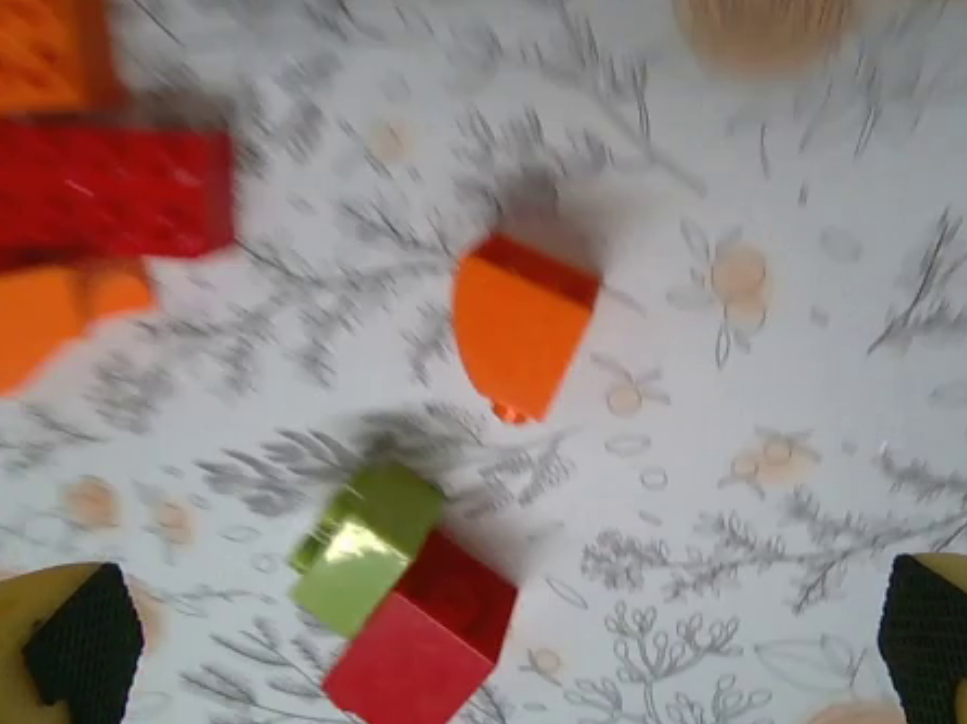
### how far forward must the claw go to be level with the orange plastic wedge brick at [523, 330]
9.3 cm ahead.

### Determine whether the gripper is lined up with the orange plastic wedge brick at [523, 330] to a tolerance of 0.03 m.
yes

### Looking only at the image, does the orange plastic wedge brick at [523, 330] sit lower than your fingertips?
No.

